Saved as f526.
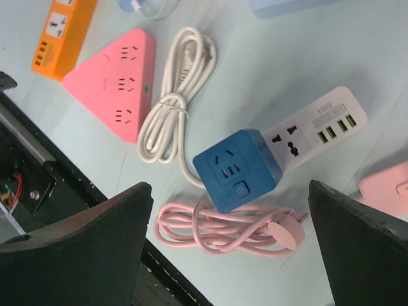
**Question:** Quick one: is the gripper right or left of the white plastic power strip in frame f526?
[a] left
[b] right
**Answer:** [a]

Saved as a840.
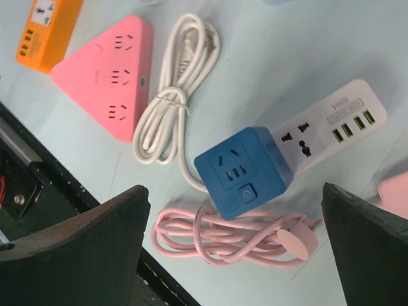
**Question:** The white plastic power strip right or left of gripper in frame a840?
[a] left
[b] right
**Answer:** [b]

